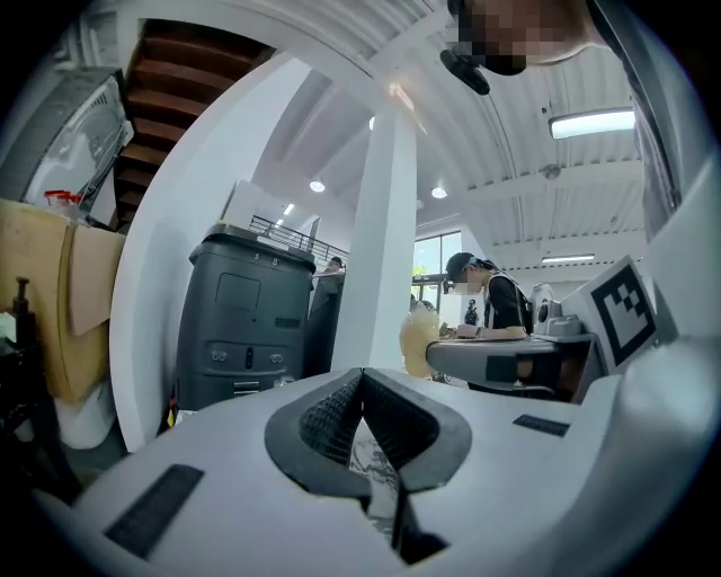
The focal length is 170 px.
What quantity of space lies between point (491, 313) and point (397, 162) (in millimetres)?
927

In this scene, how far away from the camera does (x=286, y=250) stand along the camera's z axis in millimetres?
716

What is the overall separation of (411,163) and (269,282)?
3.468ft

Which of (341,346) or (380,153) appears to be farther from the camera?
(380,153)

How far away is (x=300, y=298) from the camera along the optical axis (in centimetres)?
79.9

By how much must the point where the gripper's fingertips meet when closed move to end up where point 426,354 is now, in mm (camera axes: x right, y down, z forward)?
(56, 11, 39)

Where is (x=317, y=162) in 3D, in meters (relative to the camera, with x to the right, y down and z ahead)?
(-0.846, -2.517, 2.961)

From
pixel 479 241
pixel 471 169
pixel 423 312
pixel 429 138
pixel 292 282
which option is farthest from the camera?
pixel 479 241

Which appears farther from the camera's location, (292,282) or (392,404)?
(292,282)

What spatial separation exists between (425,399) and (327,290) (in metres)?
1.13

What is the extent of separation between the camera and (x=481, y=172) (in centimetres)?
174.9

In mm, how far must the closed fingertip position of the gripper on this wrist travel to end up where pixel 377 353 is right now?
563

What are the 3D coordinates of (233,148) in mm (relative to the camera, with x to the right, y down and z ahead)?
(-868, -964, 824)

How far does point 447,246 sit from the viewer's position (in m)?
4.75

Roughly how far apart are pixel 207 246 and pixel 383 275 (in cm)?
73.1

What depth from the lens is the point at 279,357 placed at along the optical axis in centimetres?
68.9

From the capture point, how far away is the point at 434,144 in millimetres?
1387

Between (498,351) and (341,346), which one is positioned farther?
(341,346)

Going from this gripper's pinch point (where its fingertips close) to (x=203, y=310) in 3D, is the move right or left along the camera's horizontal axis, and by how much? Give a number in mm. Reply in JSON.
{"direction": "left", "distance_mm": 594}

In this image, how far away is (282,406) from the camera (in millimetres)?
55

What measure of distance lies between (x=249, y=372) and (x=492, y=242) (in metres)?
4.58

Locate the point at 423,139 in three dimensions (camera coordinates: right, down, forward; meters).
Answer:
(0.646, -1.490, 1.339)

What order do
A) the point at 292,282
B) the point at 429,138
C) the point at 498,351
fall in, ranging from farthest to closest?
the point at 429,138 > the point at 292,282 > the point at 498,351

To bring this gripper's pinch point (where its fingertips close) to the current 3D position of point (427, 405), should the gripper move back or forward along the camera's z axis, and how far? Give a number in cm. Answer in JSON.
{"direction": "back", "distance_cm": 5.4}

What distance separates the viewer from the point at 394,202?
751 mm

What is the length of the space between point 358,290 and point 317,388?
66.5cm

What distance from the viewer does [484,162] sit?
158.4 cm
